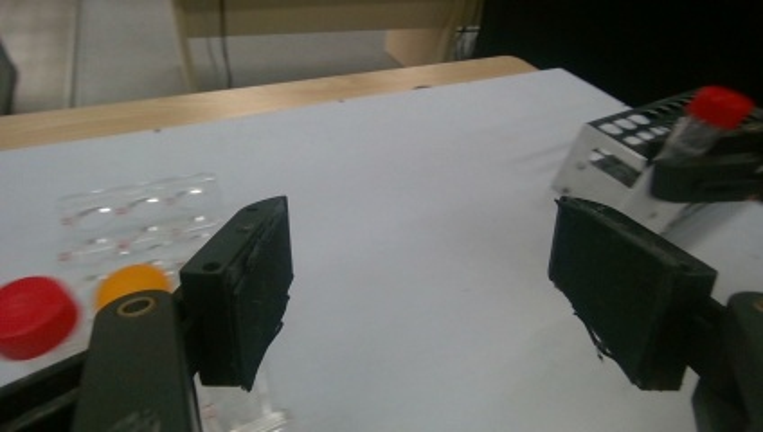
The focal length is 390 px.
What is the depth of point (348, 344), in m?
0.246
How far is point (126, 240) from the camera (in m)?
0.196
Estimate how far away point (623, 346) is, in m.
0.077
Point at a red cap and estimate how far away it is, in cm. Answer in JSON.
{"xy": [38, 308], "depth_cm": 10.6}
